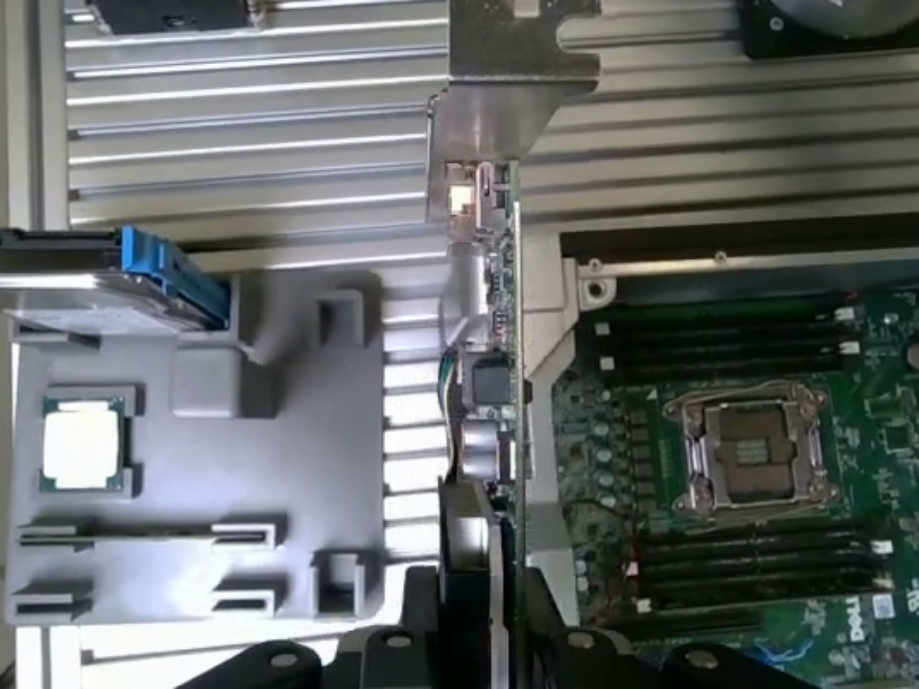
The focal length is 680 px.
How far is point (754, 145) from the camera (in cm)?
45.1
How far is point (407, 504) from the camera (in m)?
0.411
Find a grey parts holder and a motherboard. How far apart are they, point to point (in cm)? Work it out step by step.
Grey parts holder: at (243, 512), depth ≈ 39.8 cm
Motherboard: at (765, 461), depth ≈ 40.0 cm
Gap across the image ≈ 31.1 cm
Depth gap = 40.0 - 39.8 = 0.2 cm
Distance = sqrt(gap across the image^2 + depth gap^2) = sqrt(31.1^2 + 0.2^2) = 31.1 cm
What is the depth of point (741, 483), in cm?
39.5
